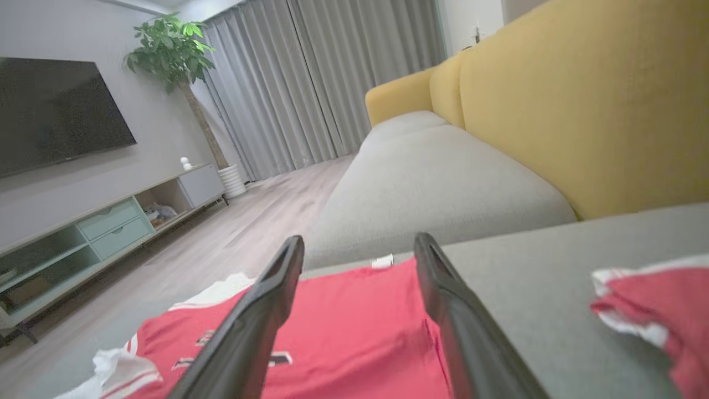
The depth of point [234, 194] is 3.21 m.
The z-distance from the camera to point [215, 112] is 3.61 m.
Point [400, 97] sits 2.51 m from the camera.
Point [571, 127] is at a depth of 0.47 m.
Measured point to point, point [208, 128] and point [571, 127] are 3.36 m apart.
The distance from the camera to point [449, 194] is 0.56 m.
